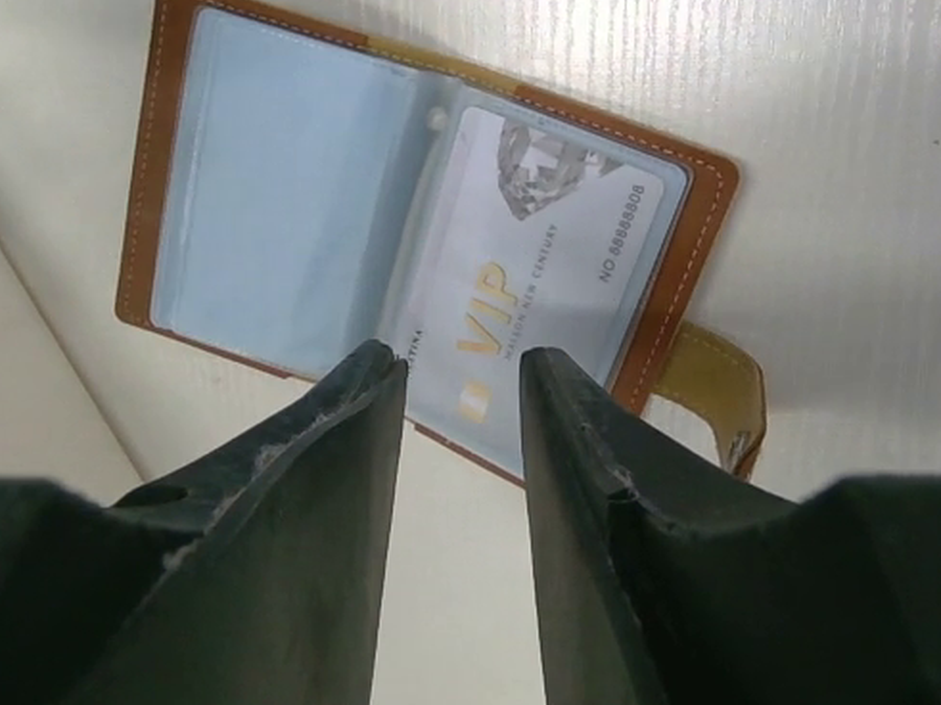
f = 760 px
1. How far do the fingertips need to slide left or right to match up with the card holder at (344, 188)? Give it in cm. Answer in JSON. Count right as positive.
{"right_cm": -3.3}
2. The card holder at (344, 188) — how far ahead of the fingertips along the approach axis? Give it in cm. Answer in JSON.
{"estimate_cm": 6.5}
